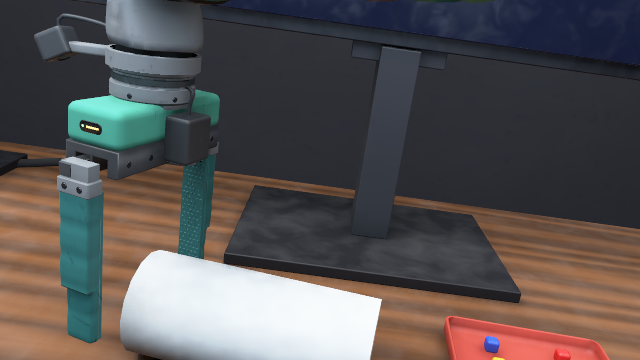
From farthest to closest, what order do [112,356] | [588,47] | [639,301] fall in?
[639,301] → [588,47] → [112,356]

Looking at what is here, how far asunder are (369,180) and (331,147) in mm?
2308

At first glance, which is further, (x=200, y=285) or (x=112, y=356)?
(x=112, y=356)

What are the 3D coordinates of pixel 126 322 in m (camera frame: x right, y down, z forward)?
(-0.155, 0.114, 0.450)

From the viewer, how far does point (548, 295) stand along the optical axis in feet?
2.332

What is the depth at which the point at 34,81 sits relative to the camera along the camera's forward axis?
2985mm

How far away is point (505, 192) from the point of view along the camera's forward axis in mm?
3096

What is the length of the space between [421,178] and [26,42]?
7.237 ft

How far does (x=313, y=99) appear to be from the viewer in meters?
2.971

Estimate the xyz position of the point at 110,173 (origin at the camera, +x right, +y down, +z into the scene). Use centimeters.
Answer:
(-14.4, -0.4, 38.7)

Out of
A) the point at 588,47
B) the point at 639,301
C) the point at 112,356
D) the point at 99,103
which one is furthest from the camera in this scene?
the point at 639,301

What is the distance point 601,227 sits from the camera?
99.5 centimetres

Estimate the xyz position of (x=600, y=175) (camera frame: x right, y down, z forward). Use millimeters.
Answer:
(1522, -24, 3051)

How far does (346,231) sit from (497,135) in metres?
2.419

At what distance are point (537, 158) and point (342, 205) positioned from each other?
2441 millimetres

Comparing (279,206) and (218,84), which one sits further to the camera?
(218,84)

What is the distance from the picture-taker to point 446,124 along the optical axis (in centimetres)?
299.1

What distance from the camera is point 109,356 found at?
1.591 feet

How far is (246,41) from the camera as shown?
2.890 meters

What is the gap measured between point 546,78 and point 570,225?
7.028 ft

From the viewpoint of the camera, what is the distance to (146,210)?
2.607 ft

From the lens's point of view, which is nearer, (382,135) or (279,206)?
(382,135)

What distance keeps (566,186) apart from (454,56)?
959 millimetres
